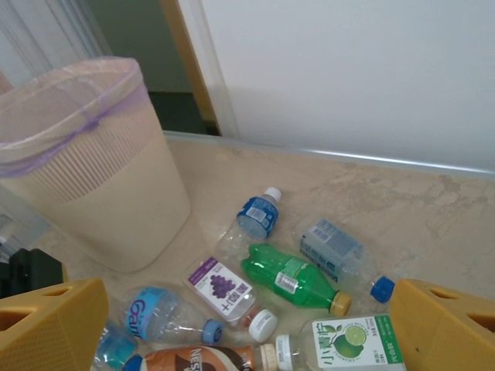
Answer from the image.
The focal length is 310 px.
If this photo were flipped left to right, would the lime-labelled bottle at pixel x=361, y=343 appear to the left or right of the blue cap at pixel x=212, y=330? left
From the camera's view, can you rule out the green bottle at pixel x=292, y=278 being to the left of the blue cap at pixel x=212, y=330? yes
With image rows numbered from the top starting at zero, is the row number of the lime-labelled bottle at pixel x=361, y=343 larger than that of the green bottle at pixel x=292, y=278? yes
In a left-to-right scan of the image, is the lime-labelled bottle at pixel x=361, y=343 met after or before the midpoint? after
